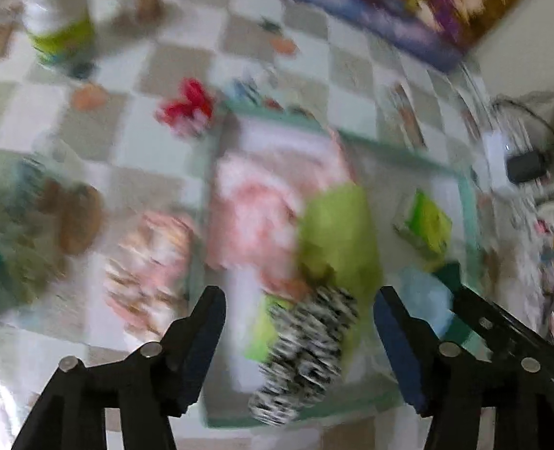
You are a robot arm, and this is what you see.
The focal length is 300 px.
| camera distance difference the green-rimmed tray at (400, 152) vs the surface at (297, 397) | 11 cm |
| the pink patterned cloth at (149, 266) depth (from camera) | 18 cm |
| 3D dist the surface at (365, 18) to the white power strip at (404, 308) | no white power strip in this image |
